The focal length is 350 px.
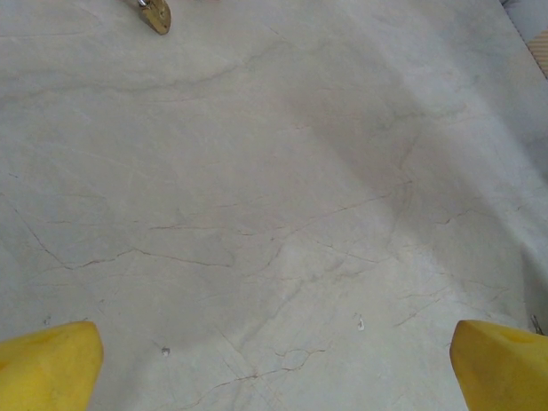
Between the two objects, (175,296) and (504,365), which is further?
(175,296)

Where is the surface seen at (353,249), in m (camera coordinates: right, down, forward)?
(0.063, 0.035, 0.276)

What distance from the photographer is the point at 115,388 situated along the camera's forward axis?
173 millimetres

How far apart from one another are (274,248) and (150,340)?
9.9 cm

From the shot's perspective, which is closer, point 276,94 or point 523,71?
point 276,94

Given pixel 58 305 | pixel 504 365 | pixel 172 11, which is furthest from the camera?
pixel 172 11

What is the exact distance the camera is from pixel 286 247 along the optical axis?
250mm

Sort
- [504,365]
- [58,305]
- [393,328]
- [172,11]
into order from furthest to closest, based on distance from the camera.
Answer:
1. [172,11]
2. [393,328]
3. [58,305]
4. [504,365]

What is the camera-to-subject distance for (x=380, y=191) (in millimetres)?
319

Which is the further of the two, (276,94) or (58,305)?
(276,94)

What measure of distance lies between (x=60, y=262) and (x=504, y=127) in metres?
0.549

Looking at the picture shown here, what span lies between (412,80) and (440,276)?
0.819 feet

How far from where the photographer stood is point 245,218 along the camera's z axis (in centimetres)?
24.5

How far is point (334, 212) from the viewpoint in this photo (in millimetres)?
284

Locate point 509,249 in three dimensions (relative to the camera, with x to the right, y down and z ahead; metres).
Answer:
(0.253, 0.048, 0.371)

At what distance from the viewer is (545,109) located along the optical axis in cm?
58.6

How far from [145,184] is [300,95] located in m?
0.172

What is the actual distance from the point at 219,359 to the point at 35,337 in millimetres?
135

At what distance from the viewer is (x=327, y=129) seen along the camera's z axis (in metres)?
0.322

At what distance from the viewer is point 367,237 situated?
28.8 cm

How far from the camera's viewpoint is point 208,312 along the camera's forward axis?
20.8cm

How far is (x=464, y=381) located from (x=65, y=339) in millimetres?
98

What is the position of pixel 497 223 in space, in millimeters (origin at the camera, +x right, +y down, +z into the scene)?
(247, 20, 382)
